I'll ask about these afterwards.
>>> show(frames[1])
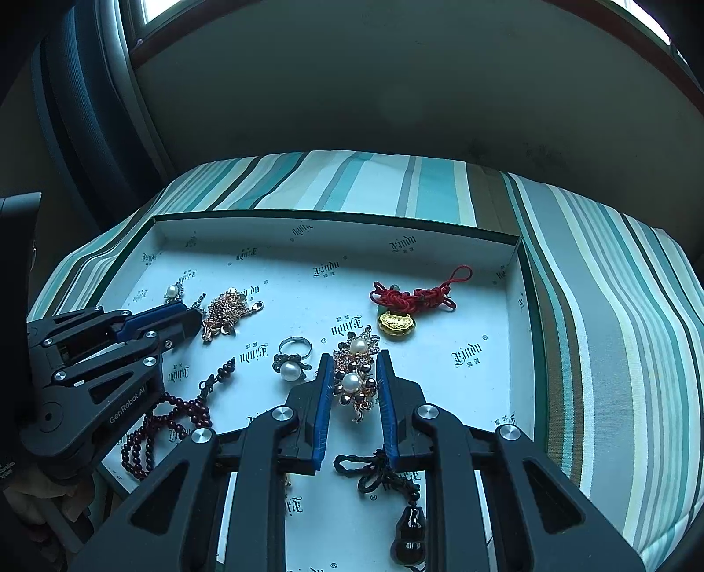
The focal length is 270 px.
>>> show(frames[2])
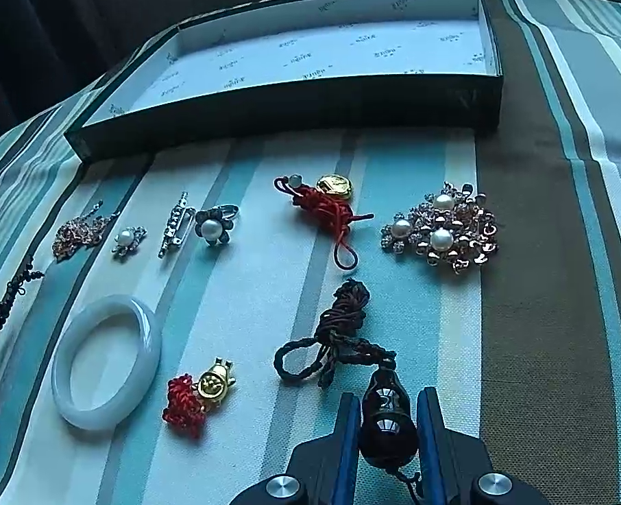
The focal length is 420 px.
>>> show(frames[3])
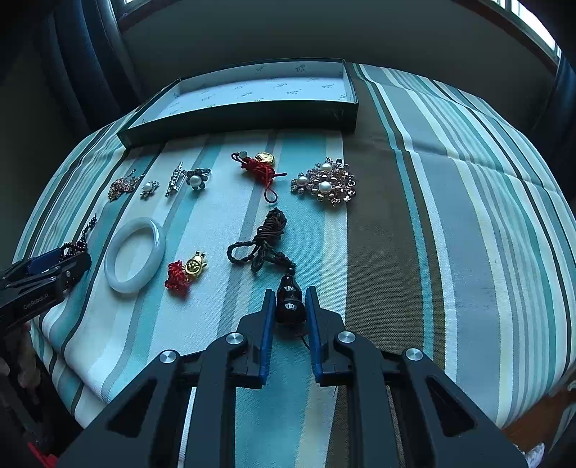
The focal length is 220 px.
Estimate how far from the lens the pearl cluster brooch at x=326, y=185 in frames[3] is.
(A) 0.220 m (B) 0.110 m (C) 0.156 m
C
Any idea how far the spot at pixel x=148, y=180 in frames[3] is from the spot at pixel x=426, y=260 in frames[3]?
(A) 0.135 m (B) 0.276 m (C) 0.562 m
B
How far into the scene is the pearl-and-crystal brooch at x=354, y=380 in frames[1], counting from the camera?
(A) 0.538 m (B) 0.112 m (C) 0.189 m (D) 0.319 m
B
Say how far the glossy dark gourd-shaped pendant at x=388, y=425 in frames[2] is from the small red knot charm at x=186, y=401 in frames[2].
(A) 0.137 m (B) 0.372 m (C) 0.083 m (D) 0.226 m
C
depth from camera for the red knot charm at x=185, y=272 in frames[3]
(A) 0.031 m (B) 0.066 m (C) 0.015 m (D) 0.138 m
D
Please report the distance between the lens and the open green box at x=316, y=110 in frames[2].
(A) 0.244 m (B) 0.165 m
A
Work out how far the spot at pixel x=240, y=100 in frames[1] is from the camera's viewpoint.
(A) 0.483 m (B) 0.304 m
A
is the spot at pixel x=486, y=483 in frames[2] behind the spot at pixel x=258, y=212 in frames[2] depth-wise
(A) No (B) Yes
A
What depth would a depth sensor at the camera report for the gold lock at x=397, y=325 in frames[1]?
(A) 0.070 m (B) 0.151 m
B
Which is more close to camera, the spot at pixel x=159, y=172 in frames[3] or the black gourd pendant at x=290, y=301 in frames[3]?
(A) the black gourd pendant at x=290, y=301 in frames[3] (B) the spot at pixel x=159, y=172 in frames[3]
A
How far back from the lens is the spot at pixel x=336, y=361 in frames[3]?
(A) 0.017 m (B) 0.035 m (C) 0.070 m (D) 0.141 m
C
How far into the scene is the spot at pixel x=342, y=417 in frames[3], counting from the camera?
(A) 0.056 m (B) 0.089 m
B
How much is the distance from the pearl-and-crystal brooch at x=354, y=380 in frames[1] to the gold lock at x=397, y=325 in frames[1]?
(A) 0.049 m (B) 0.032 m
A
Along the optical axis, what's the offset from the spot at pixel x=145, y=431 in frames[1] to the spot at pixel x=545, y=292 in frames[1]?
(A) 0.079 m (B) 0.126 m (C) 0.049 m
C
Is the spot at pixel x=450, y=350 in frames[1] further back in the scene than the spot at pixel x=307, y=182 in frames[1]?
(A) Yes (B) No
B
